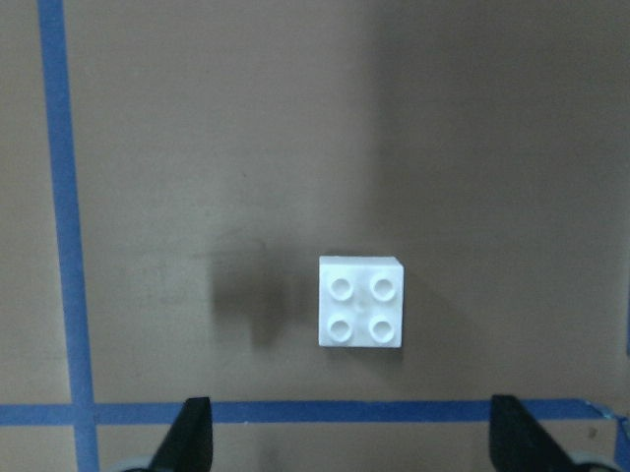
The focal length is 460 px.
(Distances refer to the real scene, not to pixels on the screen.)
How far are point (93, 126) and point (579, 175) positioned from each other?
0.654 feet

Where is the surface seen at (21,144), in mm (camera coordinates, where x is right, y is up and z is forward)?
(-121, 38, 185)

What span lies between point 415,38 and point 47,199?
163mm

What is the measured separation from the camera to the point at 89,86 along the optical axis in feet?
0.598

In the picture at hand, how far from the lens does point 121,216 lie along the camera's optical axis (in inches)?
7.47

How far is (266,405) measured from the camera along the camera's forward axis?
0.201 m

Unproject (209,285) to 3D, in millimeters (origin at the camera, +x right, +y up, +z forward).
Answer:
(-46, -20, 194)

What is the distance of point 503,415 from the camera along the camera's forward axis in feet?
0.442

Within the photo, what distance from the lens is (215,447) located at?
20.4cm

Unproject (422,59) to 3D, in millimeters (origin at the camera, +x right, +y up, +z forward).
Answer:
(42, 71, 181)

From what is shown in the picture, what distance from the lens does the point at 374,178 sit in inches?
7.40

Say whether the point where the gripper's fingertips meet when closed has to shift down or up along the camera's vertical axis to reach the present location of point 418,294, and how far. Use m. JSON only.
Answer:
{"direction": "up", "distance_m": 0.033}

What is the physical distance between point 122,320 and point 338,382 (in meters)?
0.097

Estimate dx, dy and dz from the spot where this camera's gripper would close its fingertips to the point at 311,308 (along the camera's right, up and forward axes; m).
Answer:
(-0.015, 0.027, 0.036)

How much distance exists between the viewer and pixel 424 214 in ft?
0.623

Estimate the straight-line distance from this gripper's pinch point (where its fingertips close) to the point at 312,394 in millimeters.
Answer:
45

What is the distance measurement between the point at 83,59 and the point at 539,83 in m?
0.182

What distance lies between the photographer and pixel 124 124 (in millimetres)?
184

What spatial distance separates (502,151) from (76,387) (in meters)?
0.208

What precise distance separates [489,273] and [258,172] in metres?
0.106

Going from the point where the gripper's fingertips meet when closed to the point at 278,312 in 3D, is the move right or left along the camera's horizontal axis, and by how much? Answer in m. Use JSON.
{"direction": "left", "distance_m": 0.029}

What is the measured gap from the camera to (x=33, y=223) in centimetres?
19.0
